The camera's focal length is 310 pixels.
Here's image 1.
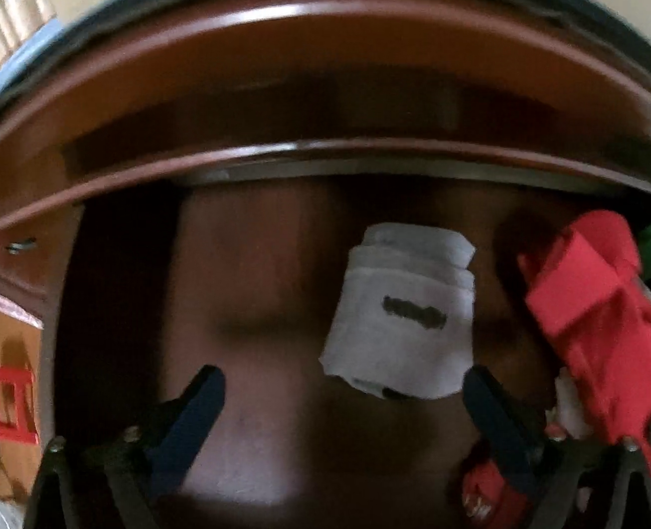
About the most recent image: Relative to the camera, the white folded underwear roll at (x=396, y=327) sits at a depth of 13.5 cm.
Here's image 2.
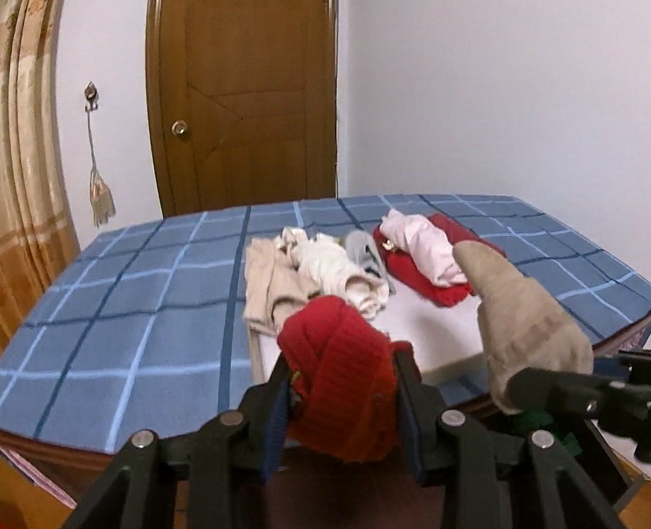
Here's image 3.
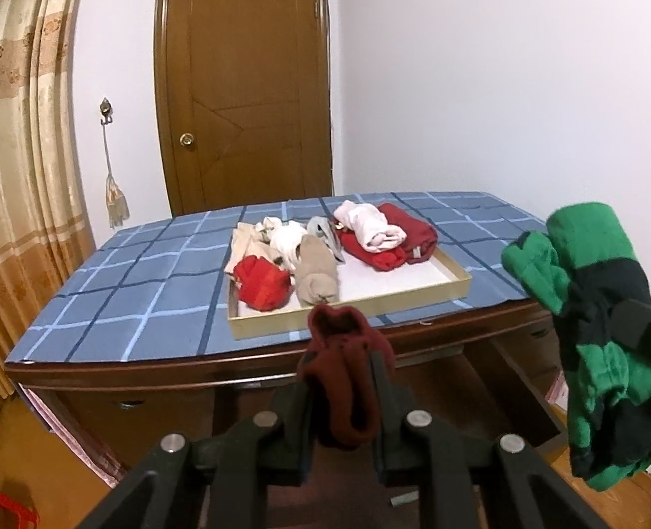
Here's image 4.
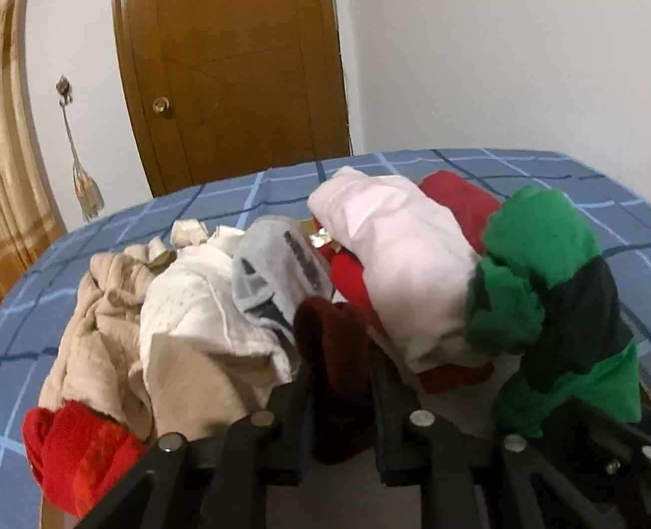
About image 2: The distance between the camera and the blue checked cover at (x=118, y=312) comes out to 34.1 cm.
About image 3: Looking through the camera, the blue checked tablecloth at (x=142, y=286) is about 45.0 cm away.
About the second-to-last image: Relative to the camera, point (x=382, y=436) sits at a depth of 7.3 cm.
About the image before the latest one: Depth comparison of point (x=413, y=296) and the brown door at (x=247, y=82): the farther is the brown door at (x=247, y=82).
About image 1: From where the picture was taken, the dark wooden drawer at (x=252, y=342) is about 16.1 cm away.
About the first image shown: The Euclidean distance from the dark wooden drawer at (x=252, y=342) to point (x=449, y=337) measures 10.4 cm.
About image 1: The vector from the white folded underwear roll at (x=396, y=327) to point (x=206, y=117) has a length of 11.4 cm.
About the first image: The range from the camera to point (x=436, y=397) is 14.5 cm.
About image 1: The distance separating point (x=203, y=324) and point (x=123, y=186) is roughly 9.9 cm.
